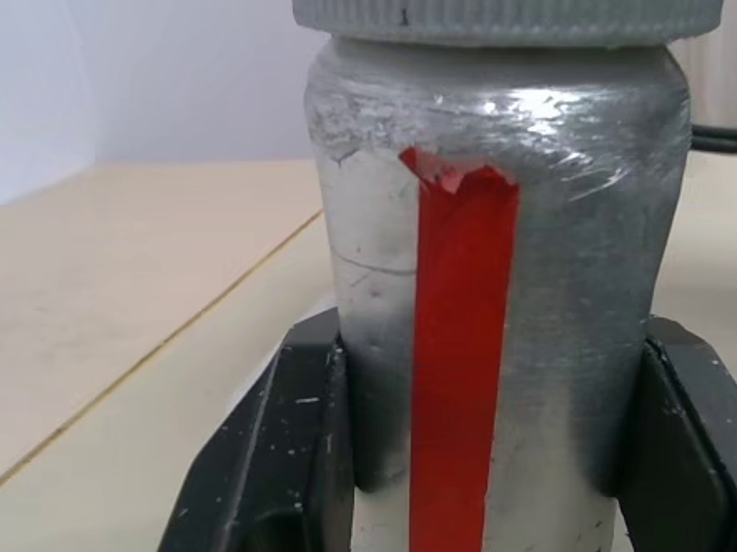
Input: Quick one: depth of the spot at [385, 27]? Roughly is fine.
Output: 0.06 meters
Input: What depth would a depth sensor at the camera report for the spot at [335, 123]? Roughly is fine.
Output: 0.07 meters
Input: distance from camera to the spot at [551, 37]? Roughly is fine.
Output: 0.06 meters
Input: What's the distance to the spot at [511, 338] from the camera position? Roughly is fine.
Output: 0.07 meters
